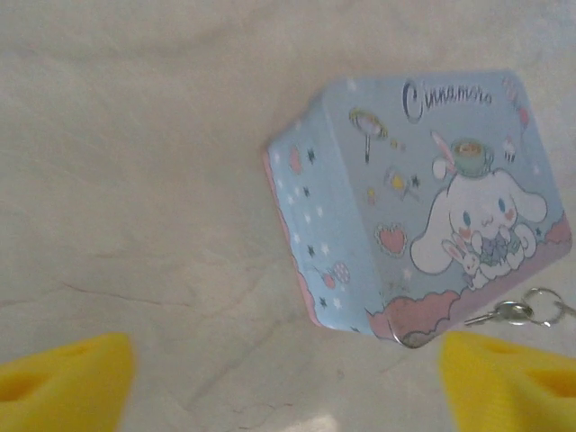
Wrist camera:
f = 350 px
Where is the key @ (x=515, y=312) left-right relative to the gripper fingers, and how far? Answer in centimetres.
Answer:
right by 20.6 centimetres
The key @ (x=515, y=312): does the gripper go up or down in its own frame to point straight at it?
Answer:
down
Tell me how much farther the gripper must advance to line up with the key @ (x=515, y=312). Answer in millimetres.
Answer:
174 millimetres
